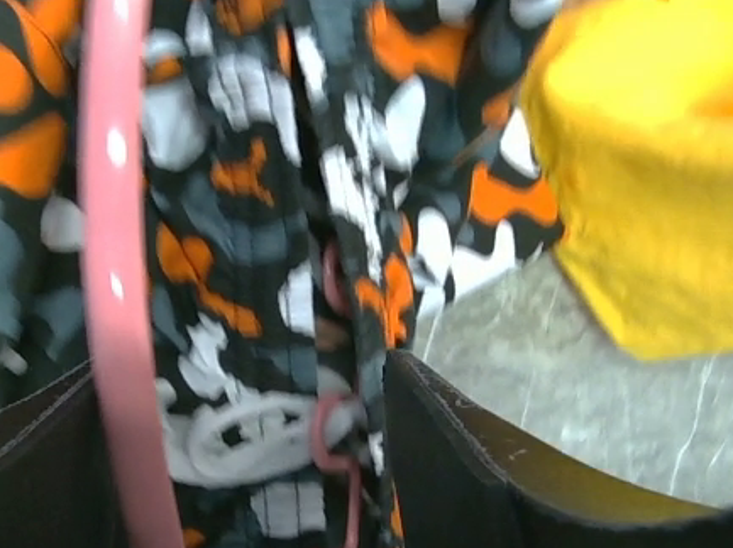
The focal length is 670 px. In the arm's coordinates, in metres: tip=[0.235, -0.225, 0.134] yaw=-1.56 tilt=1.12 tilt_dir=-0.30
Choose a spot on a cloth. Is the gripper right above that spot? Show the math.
Cloth: at (657, 235)
Spot straight below the gripper: (188, 364)
Error right in the picture: about 0.232 m
Error up in the picture: about 0.064 m
Picture right, in the arm's axes = (cos(yaw), sin(yaw)) = (cos(-1.56), sin(-1.56)) = (0.011, -1.000)
Picture up, in the arm's axes = (-sin(yaw), cos(yaw)) = (1.000, 0.011)
Move = error right * picture right + error up * picture up = 0.232 * (0.011, -1.000) + 0.064 * (1.000, 0.011) = (0.067, -0.231) m
Target = tip + move = (0.235, -0.225) + (0.067, -0.231) = (0.302, -0.456) m
Distance to move = sqrt(0.067^2 + (-0.231)^2) = 0.241 m
Lined up (within 0.02 m)? 0.241 >= 0.02, so no
